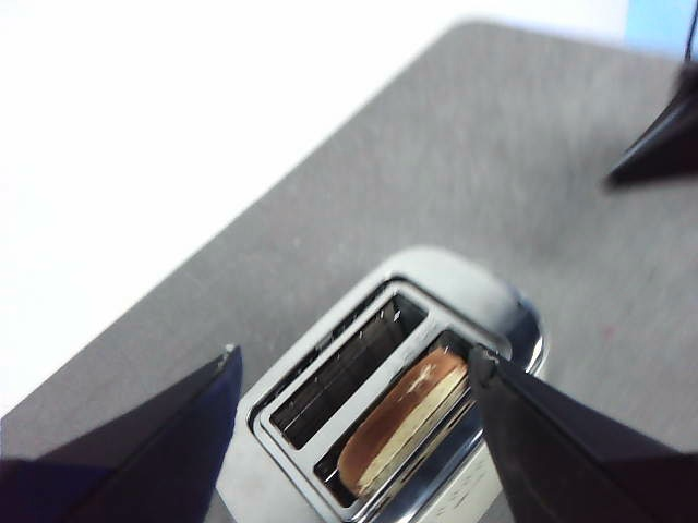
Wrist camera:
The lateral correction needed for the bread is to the right.
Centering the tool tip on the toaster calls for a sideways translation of 2.2in right.
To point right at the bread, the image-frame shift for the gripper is down.
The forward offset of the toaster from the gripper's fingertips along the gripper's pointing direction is 9.5in.
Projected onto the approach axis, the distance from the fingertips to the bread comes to 5.3in.
